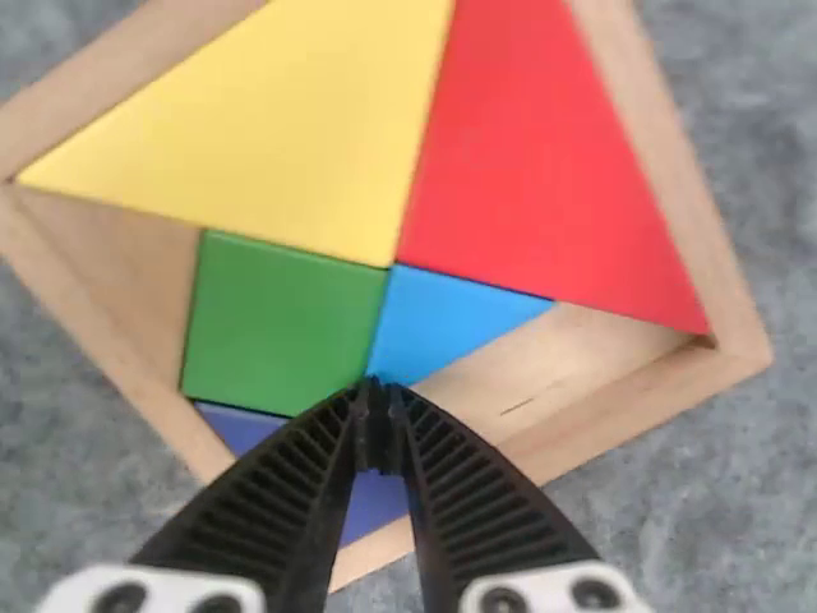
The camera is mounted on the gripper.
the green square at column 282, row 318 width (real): 36 millimetres
